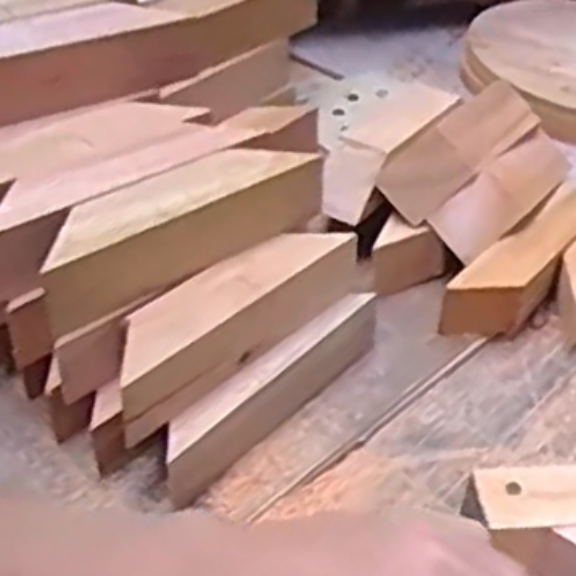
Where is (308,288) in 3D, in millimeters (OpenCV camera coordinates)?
(12, 0, 528)

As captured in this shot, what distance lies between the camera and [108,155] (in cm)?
51.3

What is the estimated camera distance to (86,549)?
1.211ft

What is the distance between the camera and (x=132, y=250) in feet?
1.574

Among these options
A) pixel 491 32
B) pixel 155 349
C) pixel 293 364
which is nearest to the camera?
pixel 155 349

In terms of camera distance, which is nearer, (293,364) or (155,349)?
(155,349)

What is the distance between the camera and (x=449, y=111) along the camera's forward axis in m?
0.632

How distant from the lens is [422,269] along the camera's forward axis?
0.618m

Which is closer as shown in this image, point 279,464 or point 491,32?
point 279,464

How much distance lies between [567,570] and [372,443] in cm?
13.2

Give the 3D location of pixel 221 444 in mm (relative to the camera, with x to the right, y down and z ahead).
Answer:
(-32, 79, 491)

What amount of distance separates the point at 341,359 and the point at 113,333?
0.140m

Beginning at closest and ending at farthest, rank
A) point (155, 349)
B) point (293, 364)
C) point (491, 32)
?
point (155, 349) → point (293, 364) → point (491, 32)

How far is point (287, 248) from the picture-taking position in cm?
52.4

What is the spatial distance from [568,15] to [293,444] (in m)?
0.580

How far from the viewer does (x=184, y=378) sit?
48.0cm

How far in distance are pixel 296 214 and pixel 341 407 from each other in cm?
11.3

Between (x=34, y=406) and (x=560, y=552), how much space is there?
297mm

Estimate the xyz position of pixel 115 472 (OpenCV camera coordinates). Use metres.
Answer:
(-0.087, 0.094, 0.508)

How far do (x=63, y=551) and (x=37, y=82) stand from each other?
28.0cm

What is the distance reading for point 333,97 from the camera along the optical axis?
80.2cm

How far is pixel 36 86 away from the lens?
546mm

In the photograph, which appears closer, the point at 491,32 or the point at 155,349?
the point at 155,349
